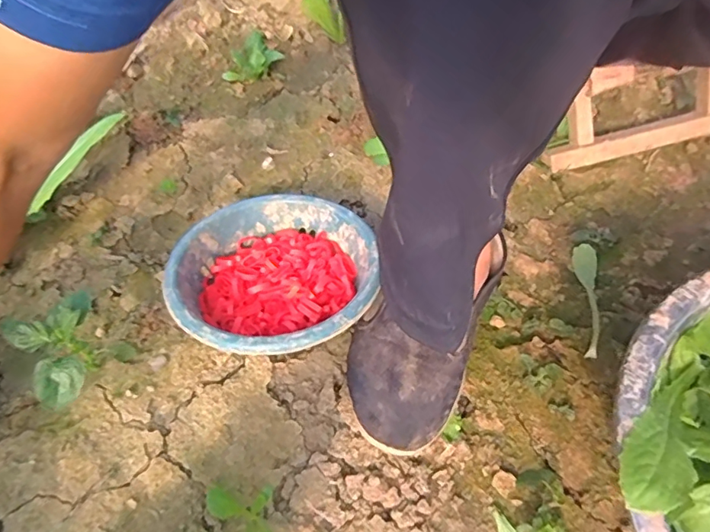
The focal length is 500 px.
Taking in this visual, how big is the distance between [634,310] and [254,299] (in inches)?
14.41

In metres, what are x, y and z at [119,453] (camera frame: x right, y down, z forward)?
(-0.200, 0.159, 0.413)

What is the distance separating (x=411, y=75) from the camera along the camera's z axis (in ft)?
0.630

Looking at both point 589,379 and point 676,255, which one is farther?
point 676,255

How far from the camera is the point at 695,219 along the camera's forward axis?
0.588 meters

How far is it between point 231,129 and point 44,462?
435 mm

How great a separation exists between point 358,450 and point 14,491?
0.285 m

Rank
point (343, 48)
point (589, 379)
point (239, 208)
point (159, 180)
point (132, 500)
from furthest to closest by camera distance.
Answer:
point (343, 48)
point (159, 180)
point (239, 208)
point (589, 379)
point (132, 500)

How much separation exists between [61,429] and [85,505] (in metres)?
0.079

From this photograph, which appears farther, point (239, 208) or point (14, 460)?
point (239, 208)

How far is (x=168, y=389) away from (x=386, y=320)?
207 mm

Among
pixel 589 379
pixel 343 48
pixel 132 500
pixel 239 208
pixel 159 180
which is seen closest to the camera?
pixel 132 500

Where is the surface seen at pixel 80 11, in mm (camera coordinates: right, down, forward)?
(-94, -88, 167)

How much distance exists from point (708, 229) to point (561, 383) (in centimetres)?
27.4

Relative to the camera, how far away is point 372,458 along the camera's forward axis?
1.349 ft

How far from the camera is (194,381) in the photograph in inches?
17.63

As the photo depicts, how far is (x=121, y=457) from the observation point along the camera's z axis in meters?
0.411

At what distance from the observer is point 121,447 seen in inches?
16.35

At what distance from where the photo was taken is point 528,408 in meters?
0.442

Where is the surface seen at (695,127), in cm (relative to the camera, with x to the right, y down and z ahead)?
(41.3, -16.9, 64.8)

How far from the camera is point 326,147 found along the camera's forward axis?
64.5 centimetres

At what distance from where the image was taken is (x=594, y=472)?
411 millimetres

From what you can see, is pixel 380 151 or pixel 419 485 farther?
pixel 380 151
